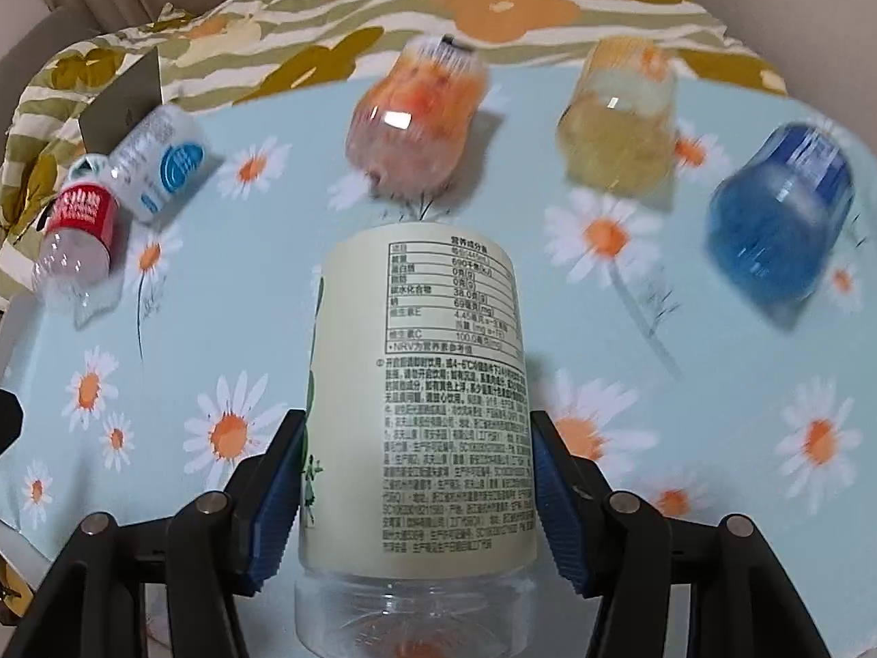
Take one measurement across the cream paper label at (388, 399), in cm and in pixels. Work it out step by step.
Real size ~ 5.2 cm
Endpoints: (309, 399), (527, 399)
Apparent size = 527 - 309 = 218 px
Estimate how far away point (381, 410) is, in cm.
8.5
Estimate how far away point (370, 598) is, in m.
0.071
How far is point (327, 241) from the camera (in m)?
0.219
